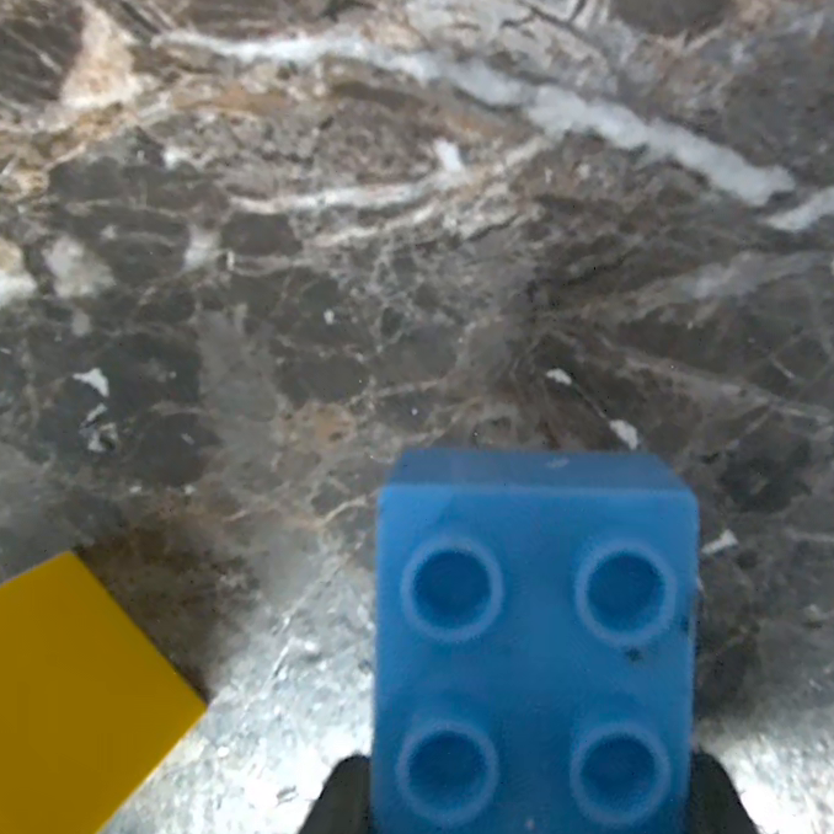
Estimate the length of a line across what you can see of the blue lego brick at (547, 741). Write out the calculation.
Physical size ~ 3.0 cm
Opposite edges: (375, 738), (688, 745)
Size in the image = sqrt((688 - 375)**2 + (745 - 738)**2) = 313 px
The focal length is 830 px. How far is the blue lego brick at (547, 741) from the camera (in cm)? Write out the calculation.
Distance from the camera = focal length * physical size / size in the image = 830 * 3.0 / 313 = 8.0 cm
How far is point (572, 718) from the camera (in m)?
0.078
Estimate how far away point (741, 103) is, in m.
0.118
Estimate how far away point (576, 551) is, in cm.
7.7
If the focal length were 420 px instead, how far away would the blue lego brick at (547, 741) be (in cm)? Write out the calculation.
Distance from the camera = focal length * physical size / size in the image = 420 * 3.0 / 313 = 4.0 cm
